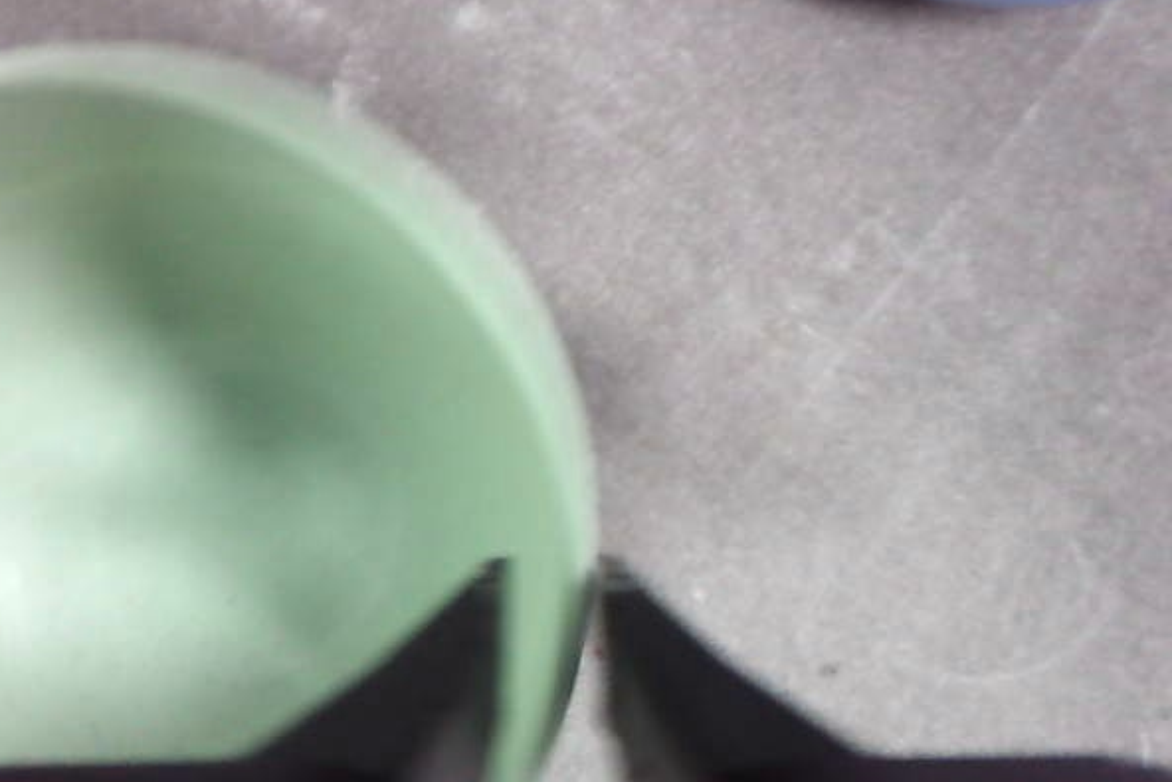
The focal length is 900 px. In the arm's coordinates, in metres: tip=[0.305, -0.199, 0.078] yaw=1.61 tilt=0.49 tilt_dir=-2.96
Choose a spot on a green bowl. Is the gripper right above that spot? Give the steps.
Green bowl: at (165, 424)
Going straight down, the gripper lands at: (562, 579)
Error right in the picture: about -0.085 m
Error up in the picture: about 0.030 m
Picture right, in the arm's axes = (cos(yaw), sin(yaw)) = (cos(1.61), sin(1.61)) = (-0.039, 0.999)
Picture up, in the arm's axes = (-sin(yaw), cos(yaw)) = (-0.999, -0.039)
Move = error right * picture right + error up * picture up = -0.085 * (-0.039, 0.999) + 0.030 * (-0.999, -0.039) = (-0.027, -0.086) m
Target = tip + move = (0.305, -0.199) + (-0.027, -0.086) = (0.278, -0.285) m
Distance to move = sqrt((-0.027)^2 + (-0.086)^2) = 0.090 m
Lined up (within 0.02 m)? 0.090 >= 0.02, so no
